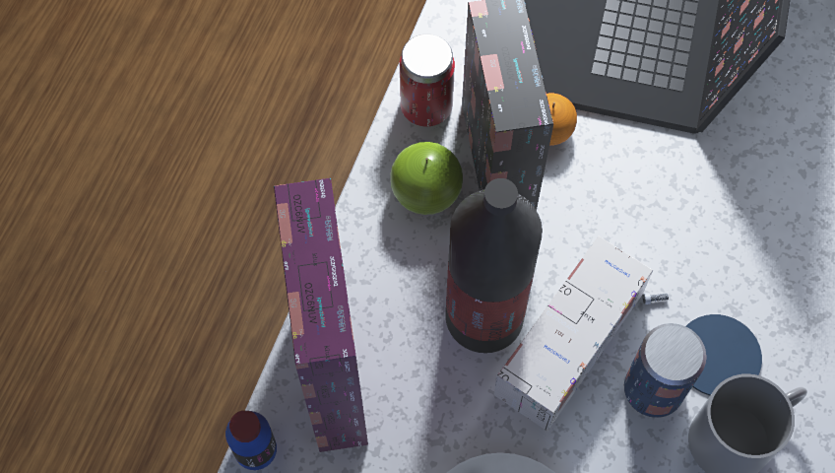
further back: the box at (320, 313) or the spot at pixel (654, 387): The spot at pixel (654, 387).
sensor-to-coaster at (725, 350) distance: 1.4 metres.
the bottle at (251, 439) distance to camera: 1.3 metres.
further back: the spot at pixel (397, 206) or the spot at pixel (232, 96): The spot at pixel (232, 96).
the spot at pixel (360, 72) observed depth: 2.4 metres.
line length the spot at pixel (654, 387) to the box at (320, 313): 0.4 metres.
